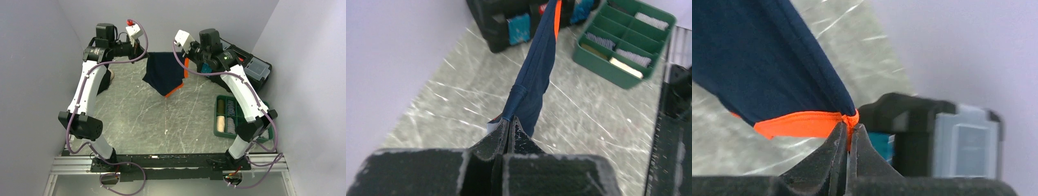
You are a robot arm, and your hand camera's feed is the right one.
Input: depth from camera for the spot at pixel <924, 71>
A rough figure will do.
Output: 0.59 m
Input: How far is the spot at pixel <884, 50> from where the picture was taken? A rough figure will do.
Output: 0.61 m
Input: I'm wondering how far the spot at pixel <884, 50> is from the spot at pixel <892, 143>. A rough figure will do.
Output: 0.25 m
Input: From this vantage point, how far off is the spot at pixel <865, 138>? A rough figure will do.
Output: 0.12 m
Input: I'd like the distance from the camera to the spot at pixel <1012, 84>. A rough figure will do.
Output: 0.45 m
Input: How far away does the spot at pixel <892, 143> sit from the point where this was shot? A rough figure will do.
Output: 0.42 m
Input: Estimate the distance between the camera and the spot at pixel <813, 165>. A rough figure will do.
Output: 0.09 m
